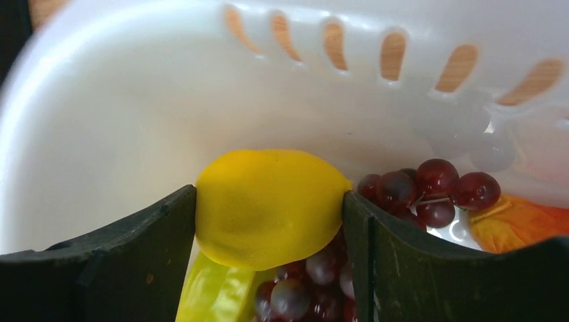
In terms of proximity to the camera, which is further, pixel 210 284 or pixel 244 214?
pixel 210 284

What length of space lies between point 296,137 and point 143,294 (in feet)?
0.462

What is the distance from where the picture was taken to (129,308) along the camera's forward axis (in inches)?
3.22

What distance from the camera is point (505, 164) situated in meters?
0.156

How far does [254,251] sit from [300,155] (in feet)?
0.166

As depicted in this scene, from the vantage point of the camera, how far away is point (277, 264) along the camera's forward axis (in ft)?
0.447

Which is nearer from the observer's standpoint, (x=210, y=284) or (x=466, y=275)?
(x=466, y=275)

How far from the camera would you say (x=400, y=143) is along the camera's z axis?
0.176m

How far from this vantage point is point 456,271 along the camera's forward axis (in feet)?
0.164

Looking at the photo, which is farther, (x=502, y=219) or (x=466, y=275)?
(x=502, y=219)

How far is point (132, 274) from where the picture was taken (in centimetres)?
8.3

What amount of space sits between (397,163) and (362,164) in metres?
0.021

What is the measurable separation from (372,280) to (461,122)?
0.387 feet

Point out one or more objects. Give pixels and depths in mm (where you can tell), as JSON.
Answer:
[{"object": "yellow lemon", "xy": [268, 215], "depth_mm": 131}, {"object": "green chili", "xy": [215, 292], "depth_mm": 176}, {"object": "basket wall", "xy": [202, 80]}]

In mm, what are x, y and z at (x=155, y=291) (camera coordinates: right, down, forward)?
(-43, 45, 98)

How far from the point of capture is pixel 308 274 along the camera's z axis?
15.2 centimetres

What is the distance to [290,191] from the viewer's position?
13.4cm

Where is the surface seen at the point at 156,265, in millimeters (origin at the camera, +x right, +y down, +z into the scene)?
(-43, 37, 98)
